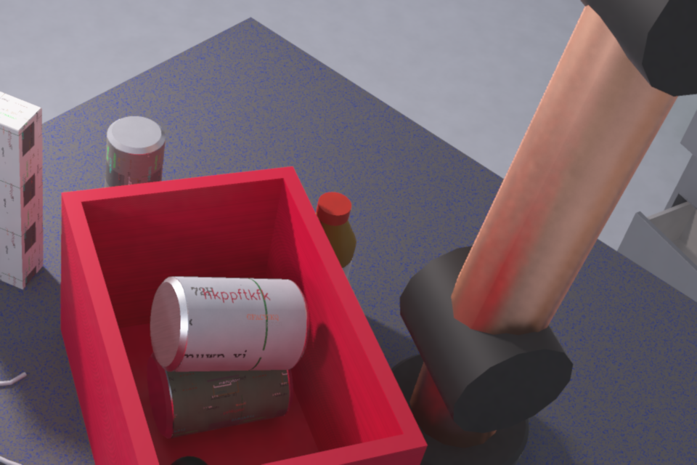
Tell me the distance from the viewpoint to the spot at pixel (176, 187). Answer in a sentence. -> In this image, the depth of the spot at pixel (176, 187) is roughly 38 inches.
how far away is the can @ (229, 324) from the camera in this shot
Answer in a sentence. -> The distance from the camera to the can @ (229, 324) comes out to 35 inches.
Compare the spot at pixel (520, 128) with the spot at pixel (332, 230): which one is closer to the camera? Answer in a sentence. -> Measured from the camera, the closer of the spot at pixel (520, 128) and the spot at pixel (332, 230) is the spot at pixel (332, 230).
